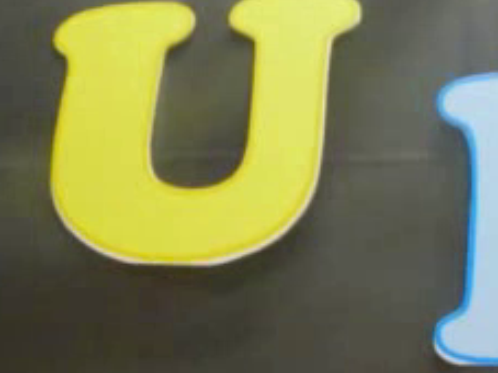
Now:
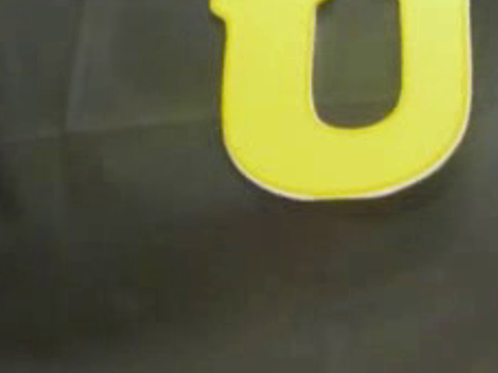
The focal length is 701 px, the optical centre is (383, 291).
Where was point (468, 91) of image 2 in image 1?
[319, 154]
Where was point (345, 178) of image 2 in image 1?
[178, 242]
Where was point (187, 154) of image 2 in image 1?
[12, 202]
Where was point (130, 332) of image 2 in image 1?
out of view
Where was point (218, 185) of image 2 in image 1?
[42, 239]
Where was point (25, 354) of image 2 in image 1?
out of view
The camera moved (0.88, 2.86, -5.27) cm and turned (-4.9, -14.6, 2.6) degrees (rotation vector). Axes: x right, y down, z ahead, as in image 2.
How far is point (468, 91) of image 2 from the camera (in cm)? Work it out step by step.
In image 1: (319, 154)
Lens distortion: too large to triangulate
Estimated depth ≈ 76.8 cm
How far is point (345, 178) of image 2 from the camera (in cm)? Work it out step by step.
In image 1: (178, 242)
Lens distortion: too large to triangulate
Estimated depth ≈ 80.8 cm
